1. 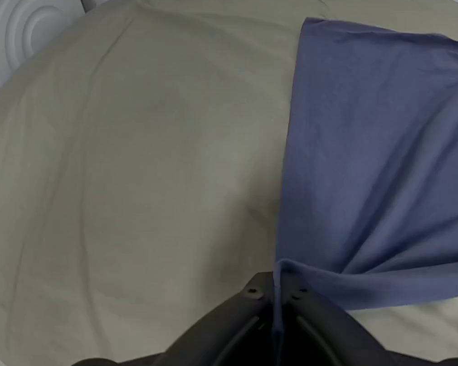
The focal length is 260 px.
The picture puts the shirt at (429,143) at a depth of 18 cm.
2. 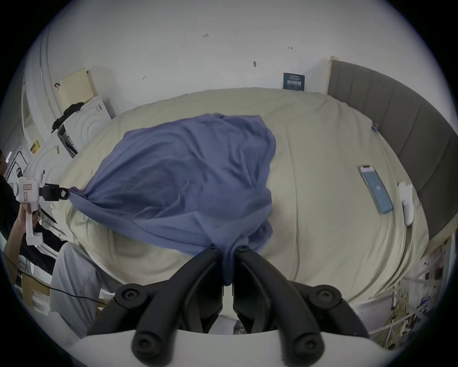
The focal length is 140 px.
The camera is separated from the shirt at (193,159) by 31 cm.
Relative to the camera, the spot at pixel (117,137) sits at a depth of 52 cm.
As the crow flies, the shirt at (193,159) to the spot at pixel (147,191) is 13 cm.
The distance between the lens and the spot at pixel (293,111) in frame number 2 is 44 cm.
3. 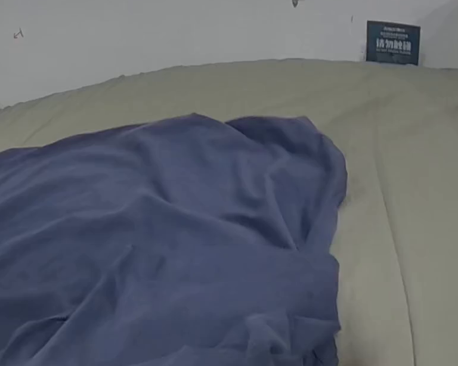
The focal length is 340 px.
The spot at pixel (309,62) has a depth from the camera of 92 cm.
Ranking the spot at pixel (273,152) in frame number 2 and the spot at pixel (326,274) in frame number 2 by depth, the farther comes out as the spot at pixel (273,152) in frame number 2.
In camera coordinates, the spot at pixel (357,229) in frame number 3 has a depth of 28 cm.
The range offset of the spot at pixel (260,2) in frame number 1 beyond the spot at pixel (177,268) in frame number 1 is 30 cm.
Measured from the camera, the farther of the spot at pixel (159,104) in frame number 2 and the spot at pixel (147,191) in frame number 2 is the spot at pixel (159,104) in frame number 2.
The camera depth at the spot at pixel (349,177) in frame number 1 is 19 cm.
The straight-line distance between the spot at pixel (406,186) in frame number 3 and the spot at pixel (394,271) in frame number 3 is 13 cm.
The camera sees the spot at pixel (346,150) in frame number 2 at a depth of 29 cm.
